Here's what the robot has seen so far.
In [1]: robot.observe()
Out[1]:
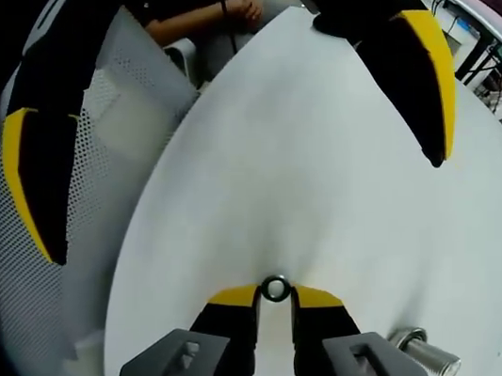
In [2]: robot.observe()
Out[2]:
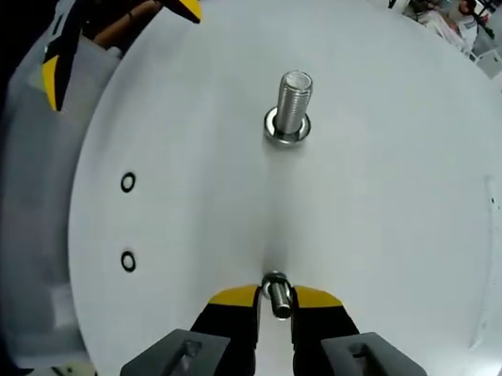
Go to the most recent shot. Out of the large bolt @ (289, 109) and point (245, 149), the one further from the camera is point (245, 149).
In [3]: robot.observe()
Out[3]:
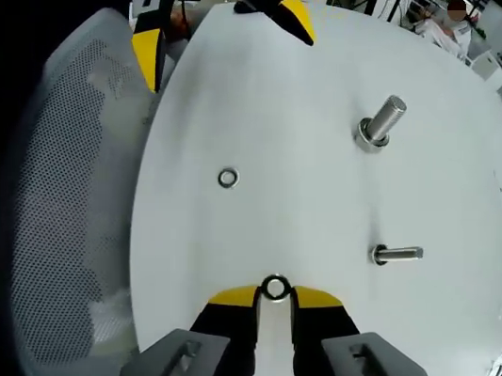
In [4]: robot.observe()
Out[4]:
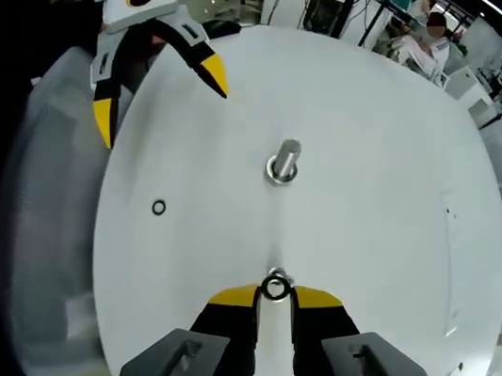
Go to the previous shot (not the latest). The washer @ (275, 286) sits 12.6cm from the camera.
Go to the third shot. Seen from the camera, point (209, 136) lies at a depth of 19.7cm.
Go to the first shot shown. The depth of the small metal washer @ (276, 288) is 11.6cm.
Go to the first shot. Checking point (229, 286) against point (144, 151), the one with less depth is point (229, 286).
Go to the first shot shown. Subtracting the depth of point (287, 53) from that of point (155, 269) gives -6.2cm.
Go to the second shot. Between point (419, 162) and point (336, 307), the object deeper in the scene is point (419, 162).
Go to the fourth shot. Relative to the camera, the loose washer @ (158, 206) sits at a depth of 21.8cm.
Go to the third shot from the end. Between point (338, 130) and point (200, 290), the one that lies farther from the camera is point (338, 130).
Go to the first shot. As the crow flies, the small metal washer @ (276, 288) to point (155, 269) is 8.9cm.
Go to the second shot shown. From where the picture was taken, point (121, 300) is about 13.7cm away.
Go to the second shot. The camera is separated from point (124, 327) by 13.0cm.
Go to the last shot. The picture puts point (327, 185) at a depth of 23.9cm.
